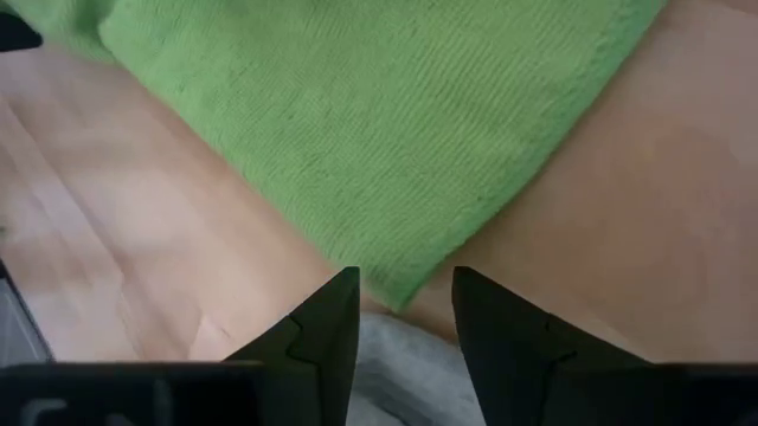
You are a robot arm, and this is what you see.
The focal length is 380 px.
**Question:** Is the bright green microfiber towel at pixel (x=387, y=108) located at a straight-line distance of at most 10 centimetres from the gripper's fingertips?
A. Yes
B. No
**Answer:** A

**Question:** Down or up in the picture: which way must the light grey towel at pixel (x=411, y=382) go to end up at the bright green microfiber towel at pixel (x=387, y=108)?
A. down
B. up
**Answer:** B

